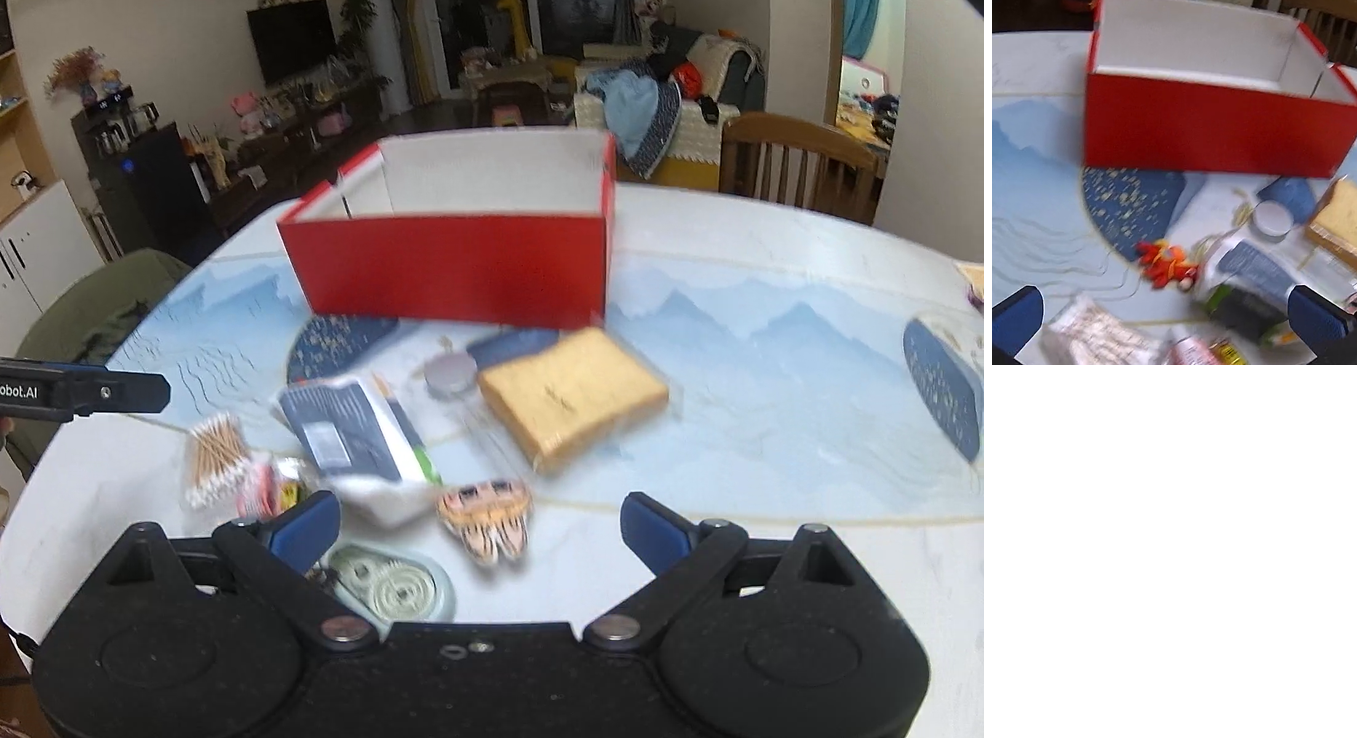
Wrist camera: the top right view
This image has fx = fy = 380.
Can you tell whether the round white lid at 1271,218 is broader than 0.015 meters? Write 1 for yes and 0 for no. 1
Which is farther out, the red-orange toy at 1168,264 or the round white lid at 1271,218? the round white lid
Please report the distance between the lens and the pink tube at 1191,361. 0.231 meters
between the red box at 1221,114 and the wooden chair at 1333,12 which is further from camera the wooden chair
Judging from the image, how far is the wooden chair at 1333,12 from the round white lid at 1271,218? 1.054 meters
